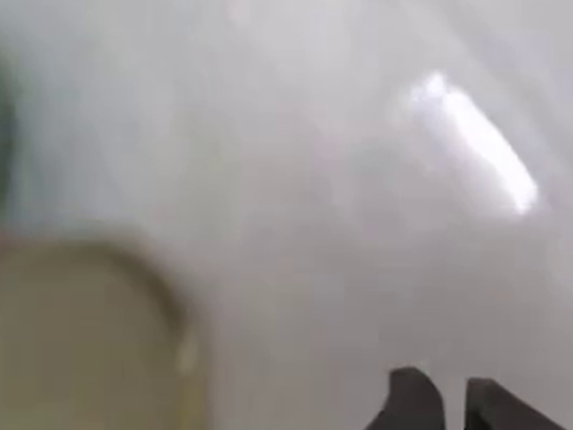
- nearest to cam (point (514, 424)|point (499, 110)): point (514, 424)
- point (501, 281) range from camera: 14.1 cm
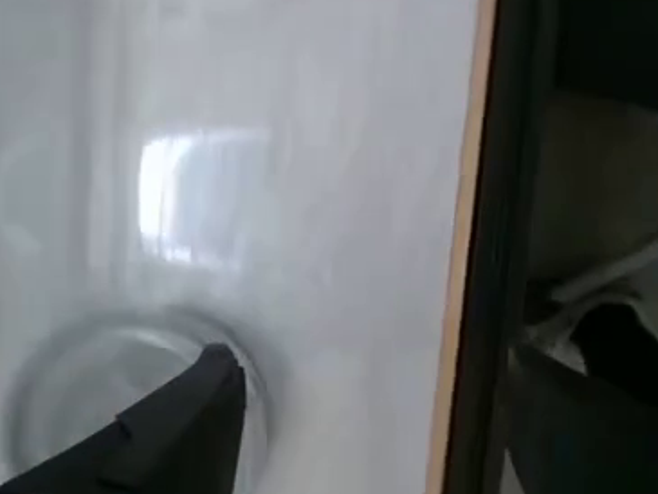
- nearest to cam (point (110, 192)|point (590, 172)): point (110, 192)
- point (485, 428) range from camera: 21.6 cm
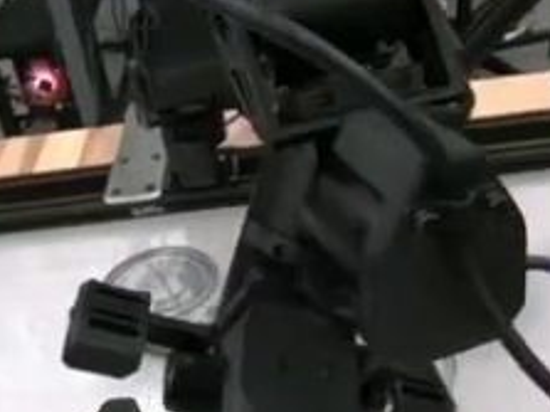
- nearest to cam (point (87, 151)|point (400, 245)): point (400, 245)
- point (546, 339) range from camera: 52.4 cm
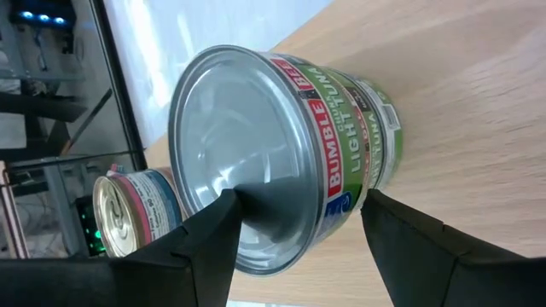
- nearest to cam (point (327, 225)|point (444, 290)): point (444, 290)
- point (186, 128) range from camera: 12.3 cm
